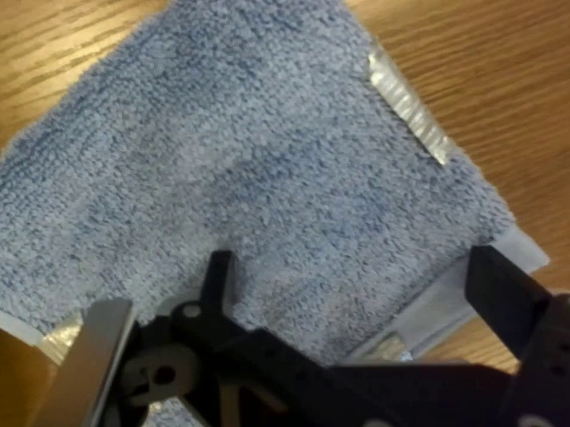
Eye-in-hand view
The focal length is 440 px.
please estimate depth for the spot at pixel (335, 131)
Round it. That's 17cm.
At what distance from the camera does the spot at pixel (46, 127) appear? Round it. The camera is 16cm from the spot at pixel (46, 127).
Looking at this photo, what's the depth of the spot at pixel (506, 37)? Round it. 18cm or so.
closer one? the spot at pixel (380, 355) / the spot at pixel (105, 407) The spot at pixel (105, 407), I think.
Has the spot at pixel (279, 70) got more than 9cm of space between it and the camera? Yes.
